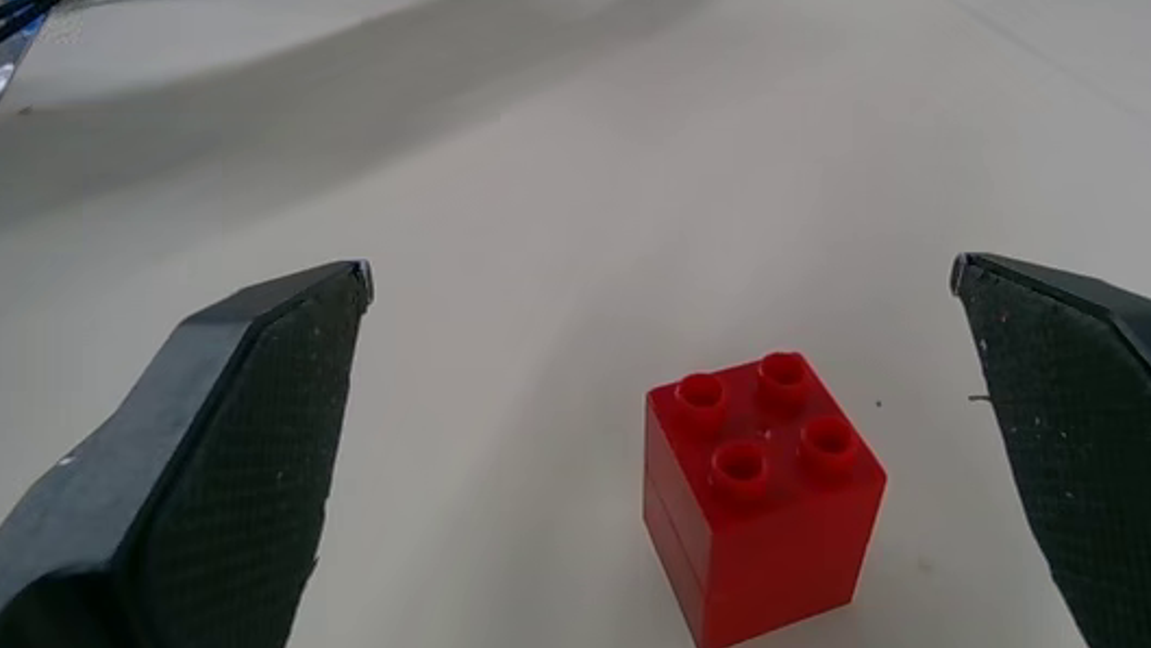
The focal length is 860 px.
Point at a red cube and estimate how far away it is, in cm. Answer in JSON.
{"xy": [762, 483], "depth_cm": 13.6}
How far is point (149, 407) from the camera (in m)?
0.07
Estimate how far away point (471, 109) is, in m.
0.31
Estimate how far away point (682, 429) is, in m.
0.15
